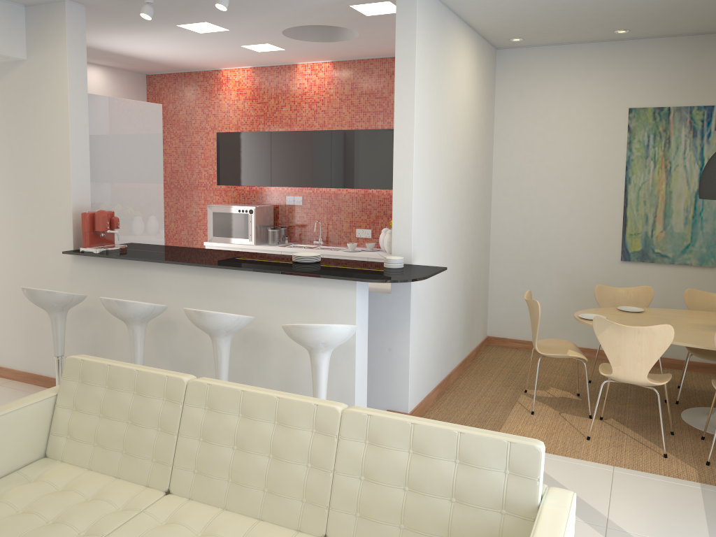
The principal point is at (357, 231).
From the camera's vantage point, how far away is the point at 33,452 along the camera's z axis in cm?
301

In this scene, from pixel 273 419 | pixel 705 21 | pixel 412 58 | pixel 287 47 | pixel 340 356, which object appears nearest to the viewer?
pixel 273 419

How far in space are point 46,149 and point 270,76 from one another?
10.7 ft

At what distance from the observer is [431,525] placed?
7.37ft

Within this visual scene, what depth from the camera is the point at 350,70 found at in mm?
7268

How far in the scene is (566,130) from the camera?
631cm

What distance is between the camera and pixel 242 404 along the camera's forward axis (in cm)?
267

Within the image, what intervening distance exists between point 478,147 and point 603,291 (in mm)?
1778

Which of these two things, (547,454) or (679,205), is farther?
(679,205)

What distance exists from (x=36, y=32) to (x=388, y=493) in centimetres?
463

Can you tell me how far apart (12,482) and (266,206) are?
5.06 metres

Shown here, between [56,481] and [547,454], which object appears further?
[547,454]

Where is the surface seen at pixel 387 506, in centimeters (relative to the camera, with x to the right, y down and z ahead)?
(11, 103, 233)

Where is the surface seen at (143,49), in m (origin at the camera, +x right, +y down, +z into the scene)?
(-2.36, -2.01, 6.82)

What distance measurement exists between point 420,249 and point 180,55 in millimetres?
4186

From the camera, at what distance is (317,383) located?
371cm

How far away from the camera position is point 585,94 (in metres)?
6.20

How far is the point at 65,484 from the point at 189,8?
374cm

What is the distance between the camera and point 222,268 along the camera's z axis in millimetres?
4290

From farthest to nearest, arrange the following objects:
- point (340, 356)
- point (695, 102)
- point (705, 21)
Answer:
point (695, 102) → point (705, 21) → point (340, 356)

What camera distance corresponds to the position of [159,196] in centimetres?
615

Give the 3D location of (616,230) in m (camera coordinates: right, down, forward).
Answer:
(2.58, -0.02, 6.18)

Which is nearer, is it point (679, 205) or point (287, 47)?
point (679, 205)
